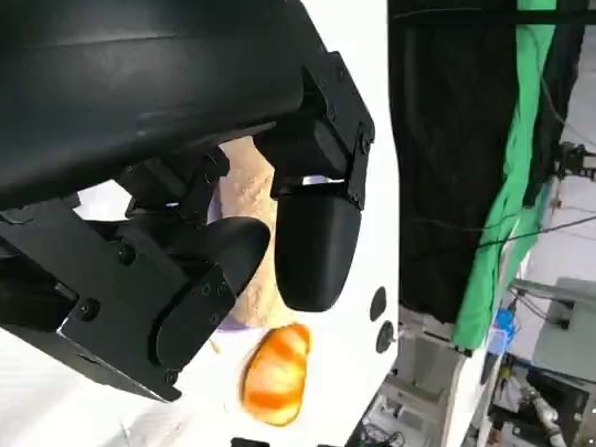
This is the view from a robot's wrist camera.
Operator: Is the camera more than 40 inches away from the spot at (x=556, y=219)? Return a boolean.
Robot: true
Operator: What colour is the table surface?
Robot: The table surface is white.
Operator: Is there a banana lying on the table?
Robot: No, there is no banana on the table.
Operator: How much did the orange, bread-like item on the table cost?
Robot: I can't tell its price from the photo.
